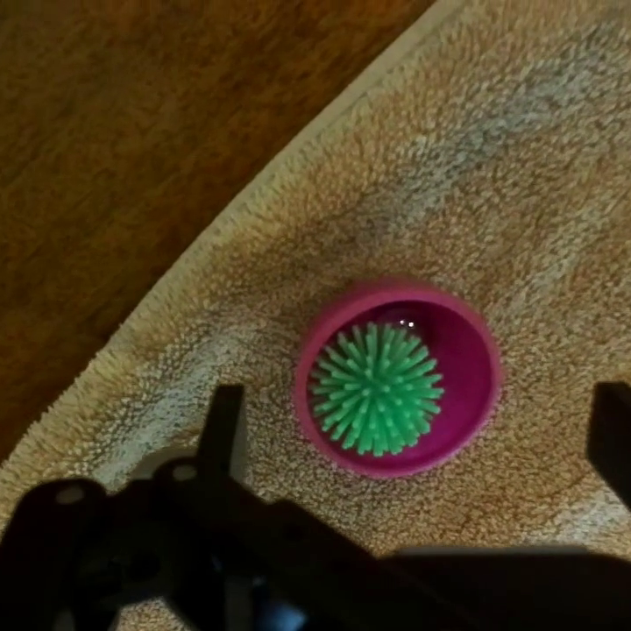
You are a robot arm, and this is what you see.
To grasp the pink bowl, the gripper must open about 59 mm.
